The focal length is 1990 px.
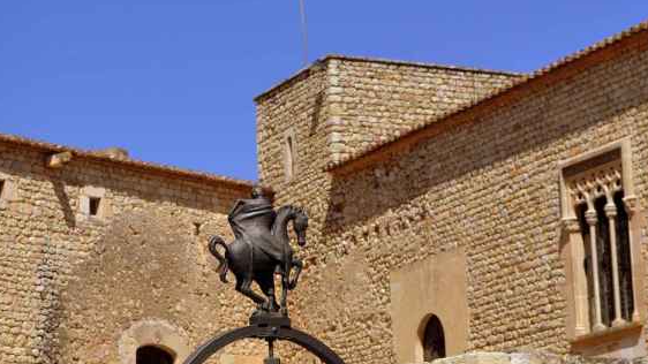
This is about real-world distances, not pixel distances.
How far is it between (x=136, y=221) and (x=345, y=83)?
3.64 metres

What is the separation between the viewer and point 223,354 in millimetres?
27963

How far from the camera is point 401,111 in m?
28.8

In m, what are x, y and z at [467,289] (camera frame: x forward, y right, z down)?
(25.30, 1.81, 1.36)

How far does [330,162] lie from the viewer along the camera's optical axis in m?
28.1

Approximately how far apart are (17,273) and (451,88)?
7283 millimetres

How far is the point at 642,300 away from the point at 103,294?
7.84 m

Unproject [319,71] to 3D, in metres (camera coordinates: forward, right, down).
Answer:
(28.53, -0.06, -1.58)

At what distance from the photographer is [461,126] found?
2560cm

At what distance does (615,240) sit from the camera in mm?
22735

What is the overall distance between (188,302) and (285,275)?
17.5 m

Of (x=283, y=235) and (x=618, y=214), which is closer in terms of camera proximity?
(x=283, y=235)

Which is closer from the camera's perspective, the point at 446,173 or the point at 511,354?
the point at 511,354

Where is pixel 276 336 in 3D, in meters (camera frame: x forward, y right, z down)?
(10.48, -0.25, 0.81)

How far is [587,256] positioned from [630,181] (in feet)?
3.96

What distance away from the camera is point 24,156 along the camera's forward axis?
25984 mm

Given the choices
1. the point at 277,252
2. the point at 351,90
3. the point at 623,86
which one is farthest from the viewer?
the point at 351,90

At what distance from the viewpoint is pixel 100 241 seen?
26.7 m

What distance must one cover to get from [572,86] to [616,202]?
1.59 metres

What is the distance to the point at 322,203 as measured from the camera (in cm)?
2849

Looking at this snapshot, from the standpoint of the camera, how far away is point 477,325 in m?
25.1

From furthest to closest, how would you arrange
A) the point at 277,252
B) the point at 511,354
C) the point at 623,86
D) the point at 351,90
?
the point at 351,90 > the point at 623,86 > the point at 511,354 > the point at 277,252

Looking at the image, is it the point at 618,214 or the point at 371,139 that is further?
the point at 371,139
